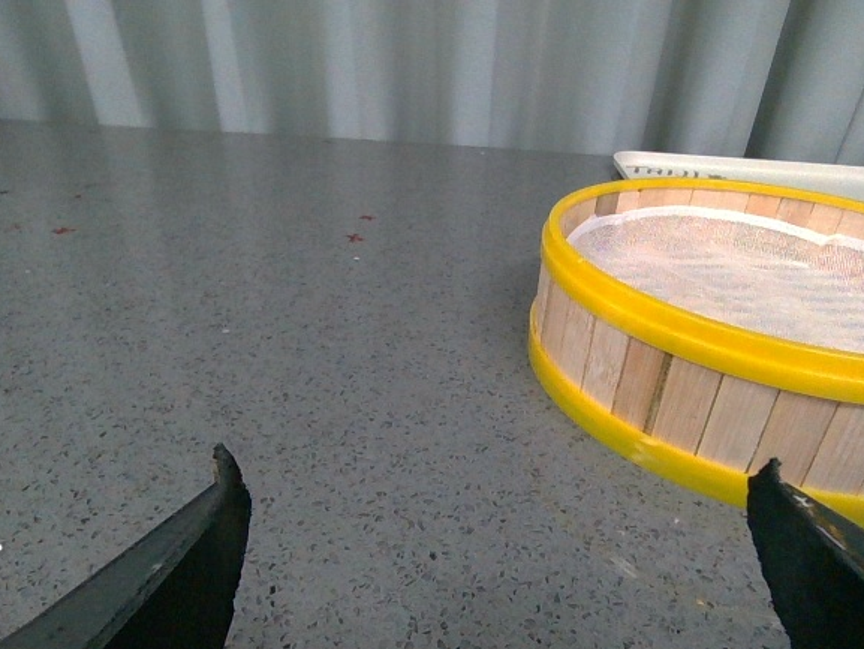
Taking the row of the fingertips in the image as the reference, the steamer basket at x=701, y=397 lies above it.
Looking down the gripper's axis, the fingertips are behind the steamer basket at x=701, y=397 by 10 centimeters.
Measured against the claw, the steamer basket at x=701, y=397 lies right.
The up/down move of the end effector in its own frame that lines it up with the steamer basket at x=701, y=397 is 4 centimeters down.
